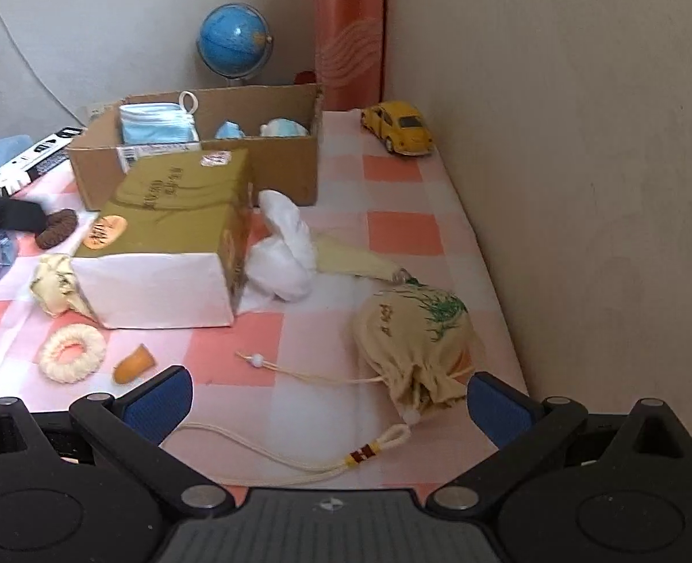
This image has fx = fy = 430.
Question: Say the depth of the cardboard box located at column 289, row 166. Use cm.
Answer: Somewhere near 32.9 cm.

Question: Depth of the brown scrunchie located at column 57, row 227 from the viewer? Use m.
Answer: It's about 0.315 m away.

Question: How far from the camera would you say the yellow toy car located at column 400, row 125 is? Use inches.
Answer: 16.7 in or so.

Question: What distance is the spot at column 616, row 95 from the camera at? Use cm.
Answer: It's roughly 14.5 cm from the lens.

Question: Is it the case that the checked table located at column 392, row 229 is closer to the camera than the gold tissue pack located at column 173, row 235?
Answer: no

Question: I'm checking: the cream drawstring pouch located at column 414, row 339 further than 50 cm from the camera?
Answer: no

